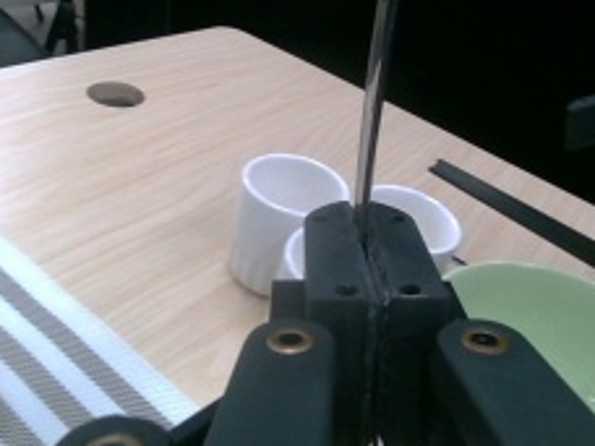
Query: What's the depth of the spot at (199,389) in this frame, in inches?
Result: 11.1 inches
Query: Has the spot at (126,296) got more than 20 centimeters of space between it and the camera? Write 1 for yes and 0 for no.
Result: 1
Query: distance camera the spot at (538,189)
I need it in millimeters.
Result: 551 millimeters
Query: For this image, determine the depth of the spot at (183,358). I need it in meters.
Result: 0.295 meters
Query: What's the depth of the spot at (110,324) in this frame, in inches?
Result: 11.9 inches
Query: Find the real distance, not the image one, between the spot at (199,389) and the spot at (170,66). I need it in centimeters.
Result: 38.9 centimeters
